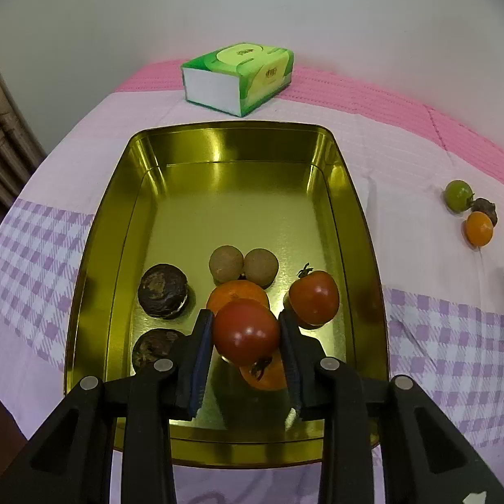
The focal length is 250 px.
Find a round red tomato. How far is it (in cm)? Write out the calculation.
Pixel: (247, 329)
Opposite edges: (231, 301), (258, 360)
Size in the image = √((258 - 231)² + (360 - 301)²) = 65 px
Real size ≈ 2.8 cm
Depth = focal length × real size / size in the image = 250 × 2.8 / 65 = 10.8 cm
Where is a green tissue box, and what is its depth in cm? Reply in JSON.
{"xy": [235, 78], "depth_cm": 23.4}
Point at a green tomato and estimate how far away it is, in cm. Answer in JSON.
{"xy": [458, 195], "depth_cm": 19.5}
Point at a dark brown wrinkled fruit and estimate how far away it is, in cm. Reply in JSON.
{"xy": [162, 294], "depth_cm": 15.2}
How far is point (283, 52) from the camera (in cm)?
26.7
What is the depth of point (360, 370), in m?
0.139
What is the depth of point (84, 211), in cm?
21.3
